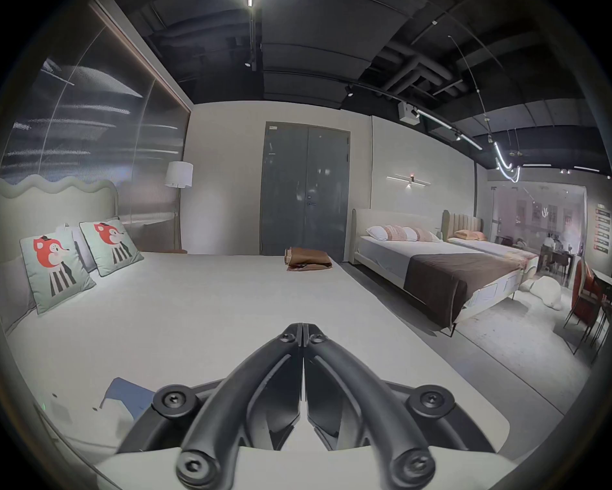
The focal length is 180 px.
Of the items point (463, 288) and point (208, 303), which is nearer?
point (208, 303)

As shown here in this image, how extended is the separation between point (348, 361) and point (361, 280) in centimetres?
246.3

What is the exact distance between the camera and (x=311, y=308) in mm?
657

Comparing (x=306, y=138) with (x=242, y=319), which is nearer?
(x=242, y=319)

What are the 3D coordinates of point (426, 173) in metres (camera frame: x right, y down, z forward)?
(2.606, -1.557, 3.251)

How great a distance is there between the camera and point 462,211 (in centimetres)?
362.0

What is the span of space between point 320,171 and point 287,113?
1.195 meters

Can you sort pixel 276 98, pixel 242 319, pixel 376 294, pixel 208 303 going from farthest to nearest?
1. pixel 276 98
2. pixel 376 294
3. pixel 208 303
4. pixel 242 319

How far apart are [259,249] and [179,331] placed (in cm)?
258.3

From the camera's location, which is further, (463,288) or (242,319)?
(463,288)

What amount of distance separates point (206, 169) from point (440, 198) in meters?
4.807

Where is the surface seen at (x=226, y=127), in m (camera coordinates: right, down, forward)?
(-1.320, -1.956, 2.480)

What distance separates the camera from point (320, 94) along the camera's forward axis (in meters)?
2.340

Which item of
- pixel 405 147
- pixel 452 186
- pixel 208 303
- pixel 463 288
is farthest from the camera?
pixel 452 186

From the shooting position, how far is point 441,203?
3.451 meters

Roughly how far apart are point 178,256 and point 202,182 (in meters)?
1.918

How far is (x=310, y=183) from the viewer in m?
2.923

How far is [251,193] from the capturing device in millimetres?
2774

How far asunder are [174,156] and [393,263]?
3460 mm

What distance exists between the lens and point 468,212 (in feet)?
12.052

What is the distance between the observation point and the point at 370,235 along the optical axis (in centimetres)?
289.6

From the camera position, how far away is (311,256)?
1.133 meters

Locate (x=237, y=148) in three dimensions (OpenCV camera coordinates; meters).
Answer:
(-1.104, -1.555, 2.591)
